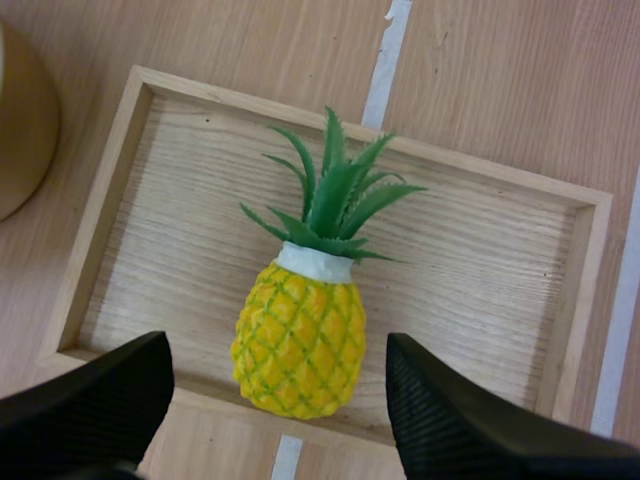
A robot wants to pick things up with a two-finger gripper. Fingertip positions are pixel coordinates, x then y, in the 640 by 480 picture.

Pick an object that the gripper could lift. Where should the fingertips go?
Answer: [[234, 263], [394, 312]]

